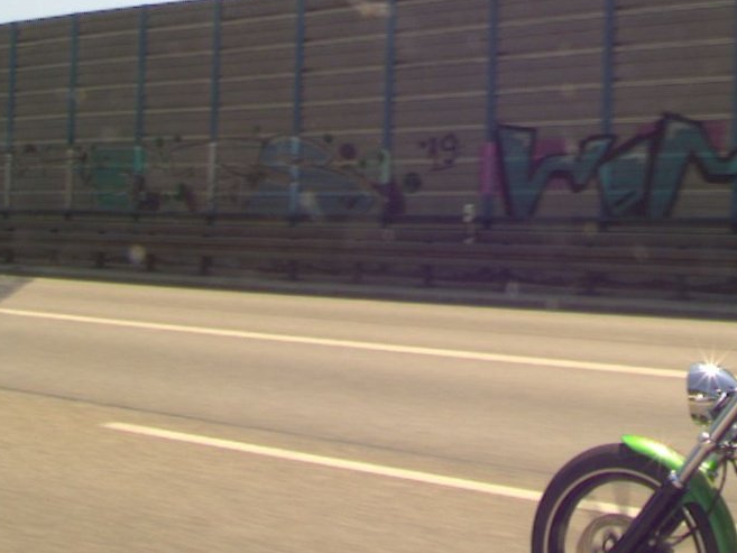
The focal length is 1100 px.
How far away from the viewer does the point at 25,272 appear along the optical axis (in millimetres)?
20417

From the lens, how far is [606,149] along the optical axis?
15808 millimetres

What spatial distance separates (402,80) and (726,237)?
6.60 metres

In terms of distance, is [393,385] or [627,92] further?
[627,92]

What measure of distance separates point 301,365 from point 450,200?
8188 mm

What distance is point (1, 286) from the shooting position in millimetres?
17452

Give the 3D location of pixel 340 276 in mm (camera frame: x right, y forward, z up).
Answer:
(-421, 18134, 18)

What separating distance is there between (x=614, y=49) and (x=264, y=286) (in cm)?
635

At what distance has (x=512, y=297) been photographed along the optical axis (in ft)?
48.2

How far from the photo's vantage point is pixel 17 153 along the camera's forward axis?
79.7 ft

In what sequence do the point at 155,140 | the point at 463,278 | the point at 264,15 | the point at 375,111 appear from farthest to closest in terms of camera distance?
the point at 155,140 > the point at 264,15 > the point at 375,111 > the point at 463,278

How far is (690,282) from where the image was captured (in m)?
15.1

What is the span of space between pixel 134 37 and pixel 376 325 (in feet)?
38.8

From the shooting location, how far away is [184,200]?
69.7 feet

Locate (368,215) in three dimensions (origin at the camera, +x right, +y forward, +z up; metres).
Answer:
(0.03, 18.39, 0.98)

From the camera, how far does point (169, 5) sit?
21.4 m

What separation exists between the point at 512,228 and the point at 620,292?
2.46m

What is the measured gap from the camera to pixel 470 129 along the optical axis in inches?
680

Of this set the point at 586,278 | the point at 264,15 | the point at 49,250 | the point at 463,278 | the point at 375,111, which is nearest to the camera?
the point at 586,278

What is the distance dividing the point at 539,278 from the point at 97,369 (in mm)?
8549

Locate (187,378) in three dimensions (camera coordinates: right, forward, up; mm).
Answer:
(-1419, 9094, -772)

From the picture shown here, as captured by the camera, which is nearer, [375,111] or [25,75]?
[375,111]

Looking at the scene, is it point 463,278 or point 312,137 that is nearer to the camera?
point 463,278
